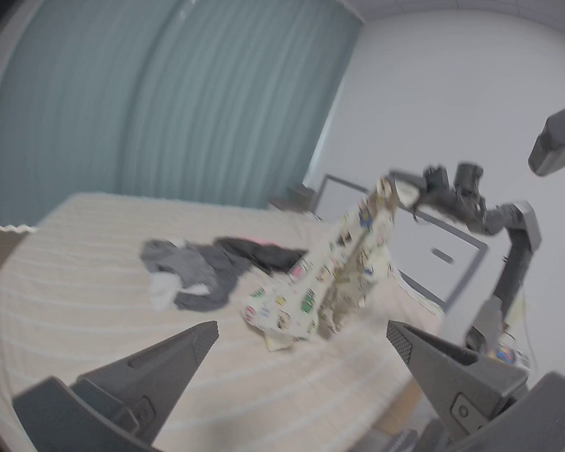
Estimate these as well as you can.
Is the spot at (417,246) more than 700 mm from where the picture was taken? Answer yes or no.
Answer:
yes
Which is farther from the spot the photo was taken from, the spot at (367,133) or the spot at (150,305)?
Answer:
spot at (367,133)
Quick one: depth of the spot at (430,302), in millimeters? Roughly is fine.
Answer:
795
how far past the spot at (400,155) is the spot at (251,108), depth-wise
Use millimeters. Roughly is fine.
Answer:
249
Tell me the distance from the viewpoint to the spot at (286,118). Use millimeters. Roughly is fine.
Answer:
1558
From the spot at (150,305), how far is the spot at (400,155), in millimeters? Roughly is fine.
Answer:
1603
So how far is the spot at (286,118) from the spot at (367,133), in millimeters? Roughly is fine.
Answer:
748
